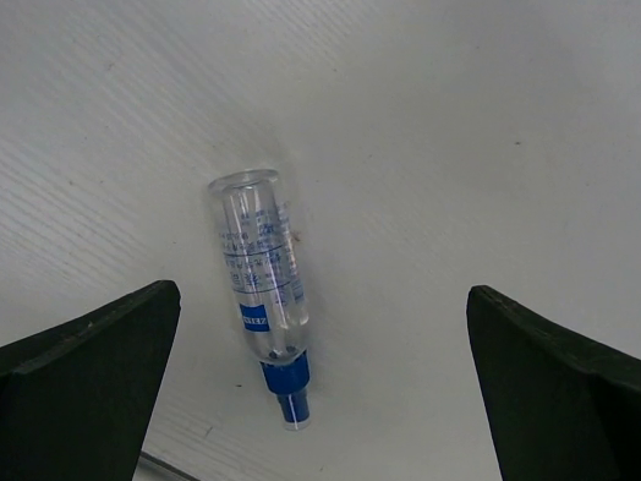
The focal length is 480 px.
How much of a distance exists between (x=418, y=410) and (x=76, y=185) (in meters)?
0.218

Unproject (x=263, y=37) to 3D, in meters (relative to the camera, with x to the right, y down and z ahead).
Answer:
(-0.024, -0.088, 0.206)

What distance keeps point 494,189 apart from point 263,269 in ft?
0.425

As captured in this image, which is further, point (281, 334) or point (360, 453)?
point (360, 453)

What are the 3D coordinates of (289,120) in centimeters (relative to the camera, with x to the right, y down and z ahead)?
(-1.4, -5.5, 21.9)

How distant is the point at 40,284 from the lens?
0.218 meters

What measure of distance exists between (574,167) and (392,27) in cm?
12.7

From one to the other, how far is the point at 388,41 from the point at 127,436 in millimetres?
188

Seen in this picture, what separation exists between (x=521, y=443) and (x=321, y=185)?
0.152m

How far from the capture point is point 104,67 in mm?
198

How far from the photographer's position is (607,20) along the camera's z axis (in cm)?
23.5

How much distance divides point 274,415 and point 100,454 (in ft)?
0.548

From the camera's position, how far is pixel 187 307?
235mm

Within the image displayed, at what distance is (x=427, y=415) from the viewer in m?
0.284

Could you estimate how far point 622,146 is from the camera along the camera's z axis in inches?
10.16

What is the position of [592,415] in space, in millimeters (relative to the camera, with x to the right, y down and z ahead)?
(44, 28, 75)

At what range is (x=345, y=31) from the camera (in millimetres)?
212

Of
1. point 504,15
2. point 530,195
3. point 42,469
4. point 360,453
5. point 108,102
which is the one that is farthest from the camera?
point 360,453

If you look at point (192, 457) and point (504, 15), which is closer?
point (504, 15)

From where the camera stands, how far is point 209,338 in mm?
241

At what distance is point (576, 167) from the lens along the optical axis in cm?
25.6

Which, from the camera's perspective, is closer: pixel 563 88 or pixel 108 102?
pixel 108 102

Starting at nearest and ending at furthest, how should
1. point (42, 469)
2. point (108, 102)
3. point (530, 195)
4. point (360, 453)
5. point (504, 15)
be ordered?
point (42, 469) < point (108, 102) < point (504, 15) < point (530, 195) < point (360, 453)
